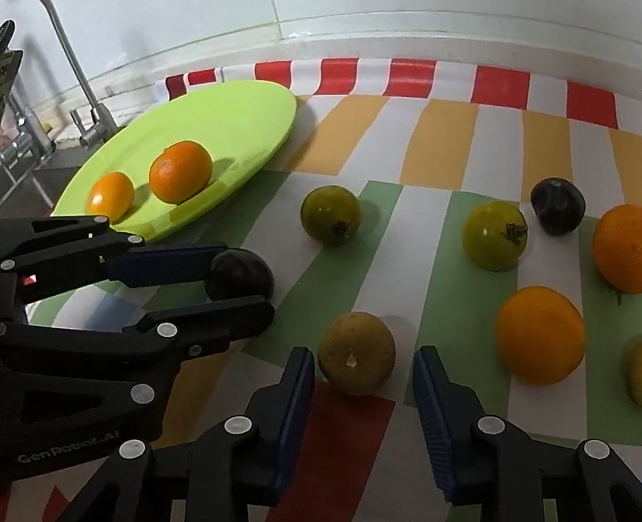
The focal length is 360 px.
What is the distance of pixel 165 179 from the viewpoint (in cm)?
19.4

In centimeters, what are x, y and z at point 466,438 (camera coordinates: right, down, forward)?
(3.1, 4.0, 6.9)

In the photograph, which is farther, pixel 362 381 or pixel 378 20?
pixel 378 20

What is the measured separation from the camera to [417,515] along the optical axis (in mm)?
90

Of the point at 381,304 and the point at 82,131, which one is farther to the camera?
the point at 82,131

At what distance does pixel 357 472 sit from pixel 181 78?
1.349 feet

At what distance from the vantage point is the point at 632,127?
0.181 meters

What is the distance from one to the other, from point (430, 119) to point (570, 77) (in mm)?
125

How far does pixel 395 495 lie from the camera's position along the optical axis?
0.097 metres

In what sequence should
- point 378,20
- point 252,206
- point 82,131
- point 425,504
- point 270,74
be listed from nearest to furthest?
point 425,504 → point 252,206 → point 378,20 → point 270,74 → point 82,131

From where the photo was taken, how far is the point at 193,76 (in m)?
0.348

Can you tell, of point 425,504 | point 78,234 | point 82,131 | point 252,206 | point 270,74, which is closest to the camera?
point 425,504

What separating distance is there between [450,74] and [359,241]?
0.175 m

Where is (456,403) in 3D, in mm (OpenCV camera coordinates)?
(33, 36, 82)

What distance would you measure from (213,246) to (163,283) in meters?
0.029

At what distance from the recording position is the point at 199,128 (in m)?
0.285

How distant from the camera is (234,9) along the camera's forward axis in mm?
290

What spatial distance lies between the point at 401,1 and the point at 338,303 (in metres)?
0.249

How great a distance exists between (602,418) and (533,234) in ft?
0.296

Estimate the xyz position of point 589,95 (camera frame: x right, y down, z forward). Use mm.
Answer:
(199, -127, 198)

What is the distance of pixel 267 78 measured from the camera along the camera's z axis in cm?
31.2

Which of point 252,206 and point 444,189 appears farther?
point 252,206

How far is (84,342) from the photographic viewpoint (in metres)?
0.089
